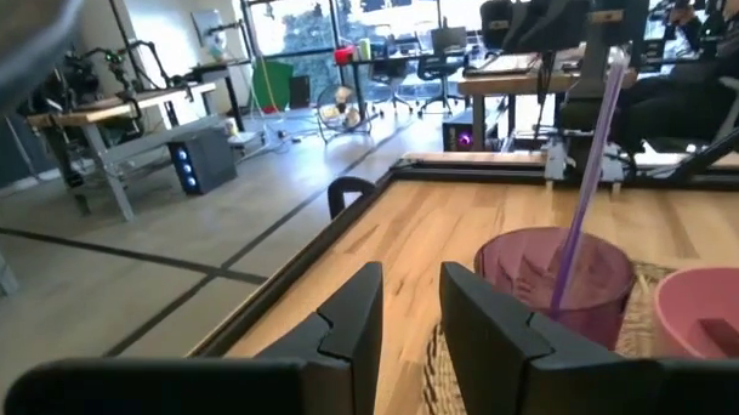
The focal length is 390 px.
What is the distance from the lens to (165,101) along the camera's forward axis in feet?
11.646

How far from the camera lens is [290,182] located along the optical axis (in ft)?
12.027

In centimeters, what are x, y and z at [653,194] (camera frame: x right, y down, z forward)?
(48.0, -2.2, 64.9)

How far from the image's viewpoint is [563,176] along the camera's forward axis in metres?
0.717

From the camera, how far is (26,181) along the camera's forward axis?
4260 millimetres

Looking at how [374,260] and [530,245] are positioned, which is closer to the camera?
[530,245]

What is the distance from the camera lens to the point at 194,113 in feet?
13.814

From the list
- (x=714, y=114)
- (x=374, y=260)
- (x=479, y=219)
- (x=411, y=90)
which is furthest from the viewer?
(x=411, y=90)

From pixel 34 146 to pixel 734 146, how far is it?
561.8 cm

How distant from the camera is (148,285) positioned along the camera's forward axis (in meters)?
2.329

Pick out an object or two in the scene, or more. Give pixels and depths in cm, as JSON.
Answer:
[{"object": "cup", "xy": [551, 263], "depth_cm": 27.3}]

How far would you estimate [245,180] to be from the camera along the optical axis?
3894 millimetres

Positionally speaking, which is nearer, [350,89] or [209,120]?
[209,120]

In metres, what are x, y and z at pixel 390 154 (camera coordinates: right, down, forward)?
(0.207, -0.525, 3.939)

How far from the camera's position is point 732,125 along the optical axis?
1835mm

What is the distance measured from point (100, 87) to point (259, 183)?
1.665 m

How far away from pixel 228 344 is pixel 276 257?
6.575ft

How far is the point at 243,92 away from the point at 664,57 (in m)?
4.677
